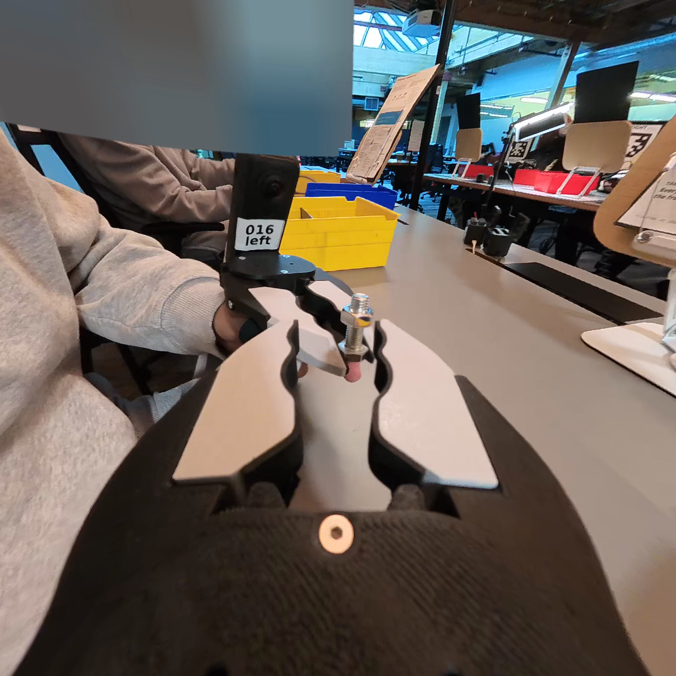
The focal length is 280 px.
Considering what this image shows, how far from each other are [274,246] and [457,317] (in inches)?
11.70

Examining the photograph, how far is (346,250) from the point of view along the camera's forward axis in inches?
21.16

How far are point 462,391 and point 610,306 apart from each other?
583 mm

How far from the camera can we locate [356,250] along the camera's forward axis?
1.789 ft

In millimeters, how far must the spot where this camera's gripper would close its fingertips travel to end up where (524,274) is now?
602

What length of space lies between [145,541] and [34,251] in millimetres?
300

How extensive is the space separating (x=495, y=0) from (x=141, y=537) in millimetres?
8138

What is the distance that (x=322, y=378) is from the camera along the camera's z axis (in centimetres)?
30.5

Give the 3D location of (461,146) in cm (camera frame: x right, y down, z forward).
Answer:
(108.0, -167.4, 247.6)

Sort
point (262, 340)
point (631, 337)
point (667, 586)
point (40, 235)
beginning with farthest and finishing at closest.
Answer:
point (631, 337) → point (40, 235) → point (667, 586) → point (262, 340)

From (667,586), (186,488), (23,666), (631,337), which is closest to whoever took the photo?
(23,666)

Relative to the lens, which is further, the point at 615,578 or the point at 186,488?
the point at 615,578

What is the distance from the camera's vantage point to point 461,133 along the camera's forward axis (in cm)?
242.9

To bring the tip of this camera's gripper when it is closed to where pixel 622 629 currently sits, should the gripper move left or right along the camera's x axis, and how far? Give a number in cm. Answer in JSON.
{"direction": "right", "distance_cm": 4.4}

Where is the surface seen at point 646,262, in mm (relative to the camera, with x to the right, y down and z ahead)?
(3200, -779, 2941)

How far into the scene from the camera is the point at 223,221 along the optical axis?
39.05 inches

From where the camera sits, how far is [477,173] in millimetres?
2573

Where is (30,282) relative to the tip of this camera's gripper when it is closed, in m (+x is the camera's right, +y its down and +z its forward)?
(-0.238, -0.036, 0.074)

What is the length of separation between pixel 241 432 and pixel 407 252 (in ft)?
2.238

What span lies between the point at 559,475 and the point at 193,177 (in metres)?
1.315

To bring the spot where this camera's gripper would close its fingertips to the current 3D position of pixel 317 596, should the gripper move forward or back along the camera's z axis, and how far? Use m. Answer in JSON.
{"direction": "back", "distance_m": 0.102}

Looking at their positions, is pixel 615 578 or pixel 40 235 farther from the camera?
pixel 40 235

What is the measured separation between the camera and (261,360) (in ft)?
0.325

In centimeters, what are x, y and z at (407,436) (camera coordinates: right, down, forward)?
(1.8, 2.5, 7.3)

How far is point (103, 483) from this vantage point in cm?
20.4

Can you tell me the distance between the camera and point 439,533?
51 millimetres
